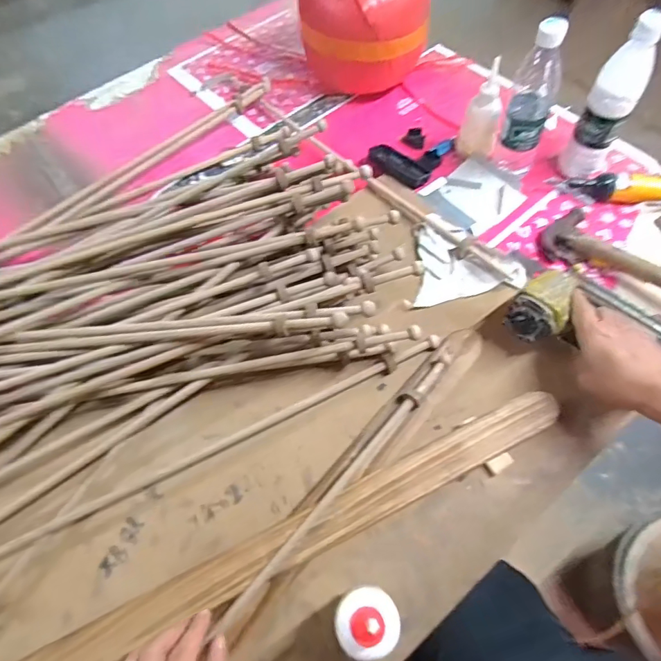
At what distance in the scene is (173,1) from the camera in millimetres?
2000

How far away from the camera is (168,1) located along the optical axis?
6.592 feet

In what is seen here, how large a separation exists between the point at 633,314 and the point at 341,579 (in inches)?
18.74

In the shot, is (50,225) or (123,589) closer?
(123,589)

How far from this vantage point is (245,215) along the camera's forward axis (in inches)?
24.58

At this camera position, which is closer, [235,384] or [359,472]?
[359,472]

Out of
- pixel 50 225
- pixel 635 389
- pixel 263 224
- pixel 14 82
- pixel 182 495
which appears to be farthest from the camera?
pixel 14 82

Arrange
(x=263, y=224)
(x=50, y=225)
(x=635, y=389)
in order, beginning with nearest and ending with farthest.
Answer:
(x=635, y=389), (x=263, y=224), (x=50, y=225)

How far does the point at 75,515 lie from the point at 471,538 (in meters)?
0.446

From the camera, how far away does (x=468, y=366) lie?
1.904 feet

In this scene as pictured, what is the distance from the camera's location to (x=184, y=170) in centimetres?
80.5

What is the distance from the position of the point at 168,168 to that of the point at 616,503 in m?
1.205

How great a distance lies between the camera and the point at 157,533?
52.1 centimetres

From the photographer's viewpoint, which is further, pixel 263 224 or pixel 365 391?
pixel 263 224

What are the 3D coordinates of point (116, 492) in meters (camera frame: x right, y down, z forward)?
(-0.253, 0.192, 0.541)

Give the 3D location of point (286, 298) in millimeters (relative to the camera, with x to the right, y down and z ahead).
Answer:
(-53, -37, 565)

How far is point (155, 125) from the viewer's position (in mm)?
876

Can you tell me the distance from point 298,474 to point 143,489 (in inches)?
7.29

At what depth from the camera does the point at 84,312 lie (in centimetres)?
60.7

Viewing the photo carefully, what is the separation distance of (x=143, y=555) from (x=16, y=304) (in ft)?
1.145

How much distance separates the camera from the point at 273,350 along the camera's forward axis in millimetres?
571

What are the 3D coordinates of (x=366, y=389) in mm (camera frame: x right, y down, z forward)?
(46, 75, 589)

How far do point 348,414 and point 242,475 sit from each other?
5.79 inches
